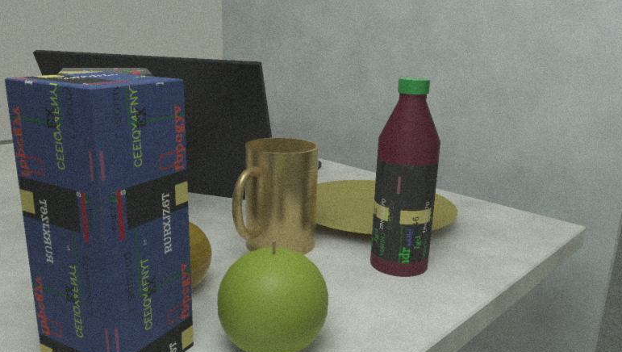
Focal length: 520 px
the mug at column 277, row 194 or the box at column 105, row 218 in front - the box
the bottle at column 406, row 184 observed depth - 19.3 inches
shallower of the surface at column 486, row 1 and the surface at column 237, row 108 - the surface at column 237, row 108
